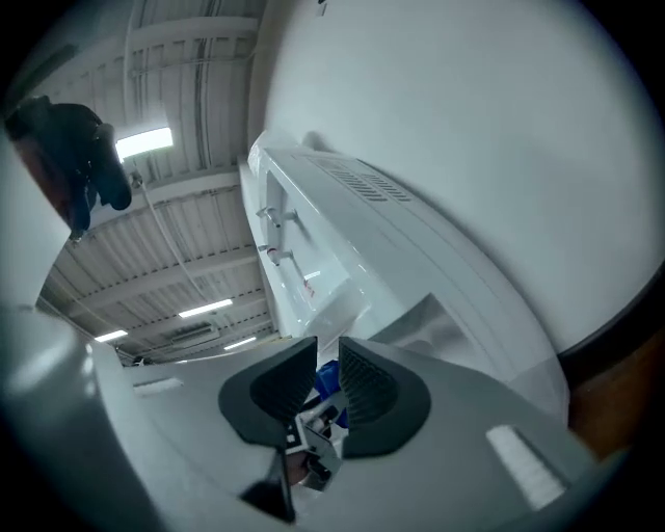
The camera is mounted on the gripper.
- Verify: the spot at pixel (x=411, y=227) has smaller depth from the camera than the spot at pixel (x=382, y=256). (Y/N)
- N.
- Verify: the spot at pixel (x=365, y=238) has smaller depth from the camera than the spot at pixel (x=229, y=217). (Y/N)
- Y.
- Verify: the spot at pixel (x=386, y=150) has smaller depth from the camera than the spot at pixel (x=386, y=301). (Y/N)
- N.
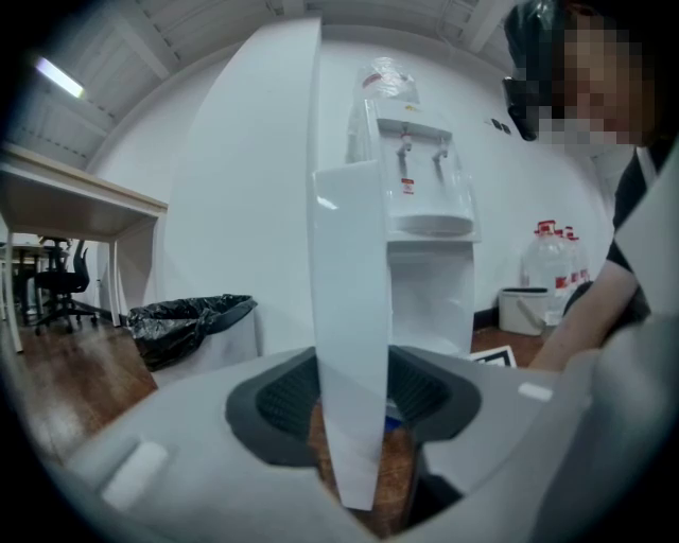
- Verify: the spot at pixel (x=490, y=292) has smaller depth from the camera than the spot at pixel (x=306, y=203). (Y/N)
- N.
- Verify: the spot at pixel (x=455, y=156) has smaller depth from the camera than the spot at pixel (x=316, y=285). (Y/N)
- N.
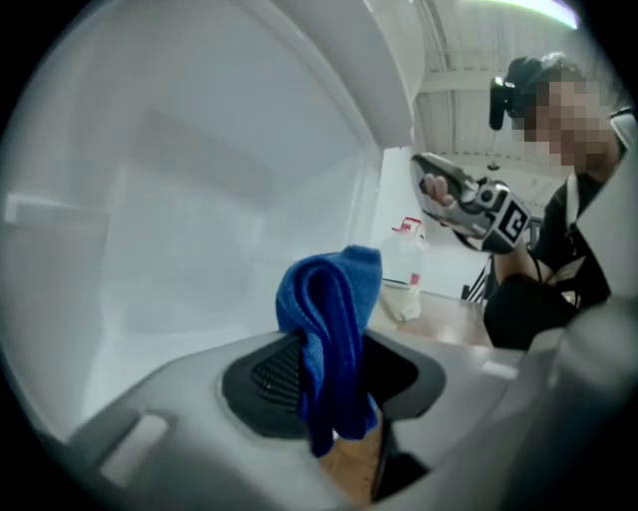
- Verify: the spot at pixel (x=257, y=261) has smaller depth from the camera than the spot at pixel (x=303, y=328). (Y/N)
- N.
- Verify: the spot at pixel (x=334, y=215) has smaller depth from the camera than the spot at pixel (x=359, y=348). (Y/N)
- N.
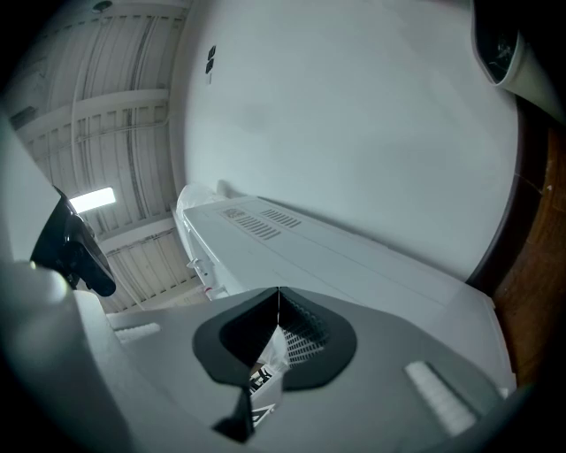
- Verify: the spot at pixel (x=188, y=270) has smaller depth from the camera than the spot at pixel (x=321, y=165). (Y/N)
- N.
- Verify: the spot at pixel (x=345, y=179) has smaller depth from the camera than the spot at pixel (x=394, y=190). (Y/N)
- N.
